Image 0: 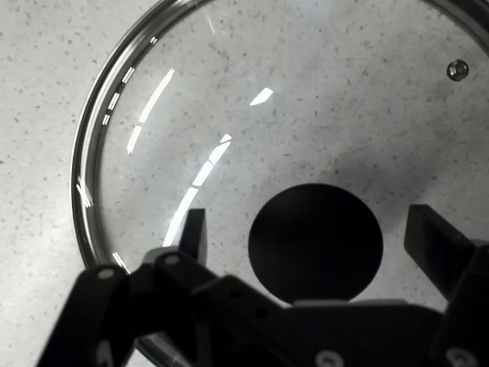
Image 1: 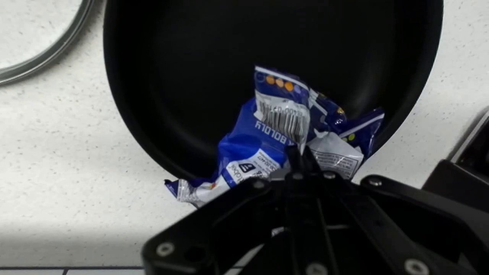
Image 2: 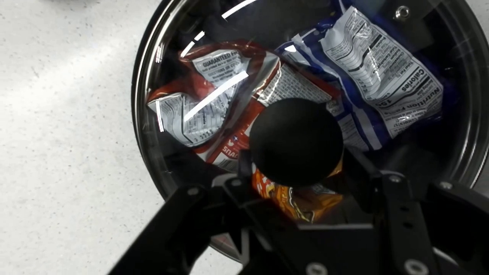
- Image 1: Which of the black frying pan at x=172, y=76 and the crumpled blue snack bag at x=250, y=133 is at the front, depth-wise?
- the crumpled blue snack bag
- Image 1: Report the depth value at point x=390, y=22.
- ~0.276 m
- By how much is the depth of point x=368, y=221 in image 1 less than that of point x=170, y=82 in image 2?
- 0.154 m
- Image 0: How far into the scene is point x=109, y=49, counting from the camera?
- ~0.215 m
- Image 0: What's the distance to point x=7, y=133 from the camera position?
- ~0.230 m
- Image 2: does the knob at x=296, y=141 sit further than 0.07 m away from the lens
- yes
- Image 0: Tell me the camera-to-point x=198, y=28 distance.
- ~0.209 m
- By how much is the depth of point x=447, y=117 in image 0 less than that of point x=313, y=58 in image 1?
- 0.079 m
